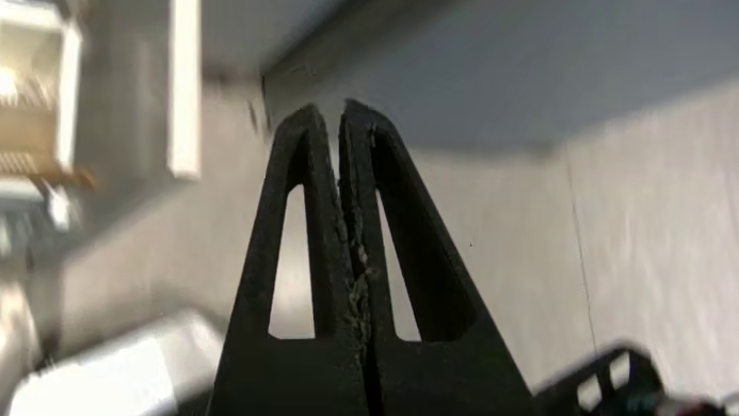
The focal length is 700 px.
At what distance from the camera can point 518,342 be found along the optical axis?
58.16 inches

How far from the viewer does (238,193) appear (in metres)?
1.205

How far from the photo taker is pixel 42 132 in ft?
1.804

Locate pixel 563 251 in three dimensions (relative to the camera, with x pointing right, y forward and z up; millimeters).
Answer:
(403, 1577, -89)

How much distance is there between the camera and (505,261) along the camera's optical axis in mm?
1498

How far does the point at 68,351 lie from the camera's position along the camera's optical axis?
0.998 metres

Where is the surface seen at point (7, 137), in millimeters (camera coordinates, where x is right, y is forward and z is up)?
(-301, 539, 58)

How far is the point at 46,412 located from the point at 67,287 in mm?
261

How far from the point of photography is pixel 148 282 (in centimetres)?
108.9

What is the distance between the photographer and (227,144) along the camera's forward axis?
47.70 inches

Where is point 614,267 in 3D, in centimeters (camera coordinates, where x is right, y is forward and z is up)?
(52.5, 163.6, -12.6)

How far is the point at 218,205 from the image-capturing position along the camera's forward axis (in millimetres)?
1180

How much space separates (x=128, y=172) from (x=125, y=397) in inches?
20.98

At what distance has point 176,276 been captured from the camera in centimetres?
111.7
